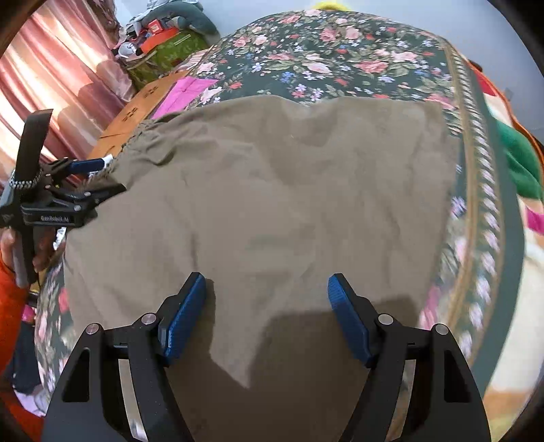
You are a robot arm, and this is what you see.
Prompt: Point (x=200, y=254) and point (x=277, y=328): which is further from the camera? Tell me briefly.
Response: Point (x=200, y=254), by depth.

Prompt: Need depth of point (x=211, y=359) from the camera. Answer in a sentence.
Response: Its depth is about 3.9 inches.

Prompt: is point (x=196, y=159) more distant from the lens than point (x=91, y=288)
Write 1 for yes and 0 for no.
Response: 1

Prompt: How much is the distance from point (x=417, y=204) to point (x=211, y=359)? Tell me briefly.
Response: Roughly 6.5 inches in a straight line.

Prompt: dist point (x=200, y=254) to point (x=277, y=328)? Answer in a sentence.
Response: That's roughly 2.7 inches.

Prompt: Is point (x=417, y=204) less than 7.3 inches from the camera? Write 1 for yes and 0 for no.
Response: 1

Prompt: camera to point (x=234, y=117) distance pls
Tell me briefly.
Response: 7.9 inches or so.

